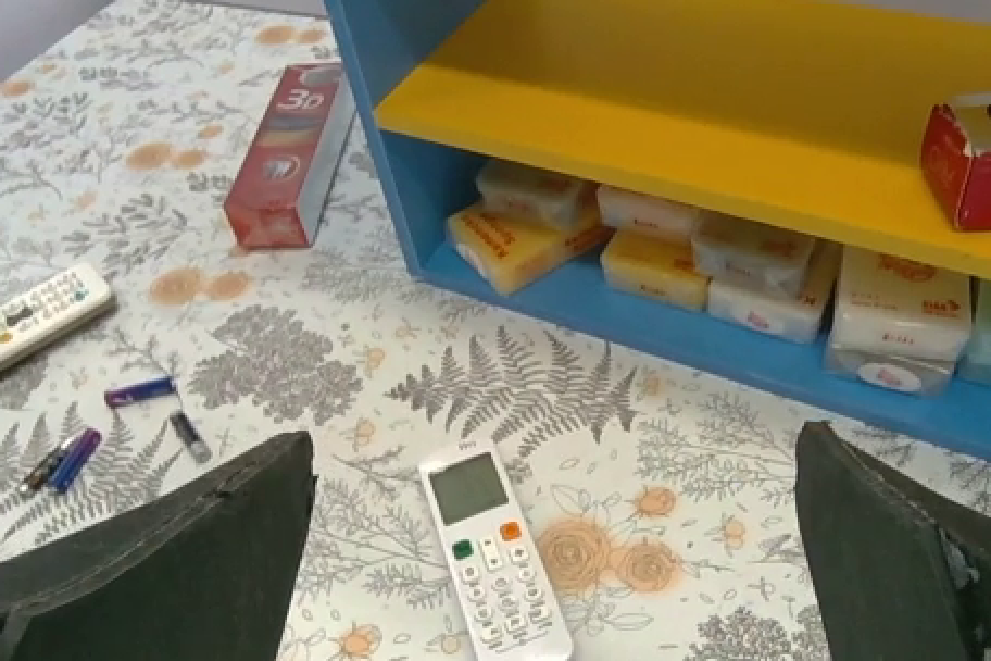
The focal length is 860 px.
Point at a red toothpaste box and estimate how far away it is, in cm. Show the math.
Pixel: (272, 209)
Endpoints: (253, 142), (336, 170)
Apparent span = √((336 - 253)² + (170 - 142)²) = 88 px
Physical span ≈ 6.6 cm
Distance from the camera = focal length × physical span / apparent span = 860 × 6.6 / 88 = 64.5 cm
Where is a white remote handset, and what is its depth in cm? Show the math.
Pixel: (520, 633)
Endpoints: (453, 580), (535, 552)
Apparent span = √((535 - 453)² + (580 - 552)²) = 87 px
Physical span ≈ 4.4 cm
Distance from the camera = focal length × physical span / apparent span = 860 × 4.4 / 87 = 43.5 cm
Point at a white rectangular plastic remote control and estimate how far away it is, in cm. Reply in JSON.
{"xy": [51, 309], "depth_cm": 58.7}
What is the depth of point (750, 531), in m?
0.456
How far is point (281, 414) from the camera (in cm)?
53.7
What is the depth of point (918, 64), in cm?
47.7
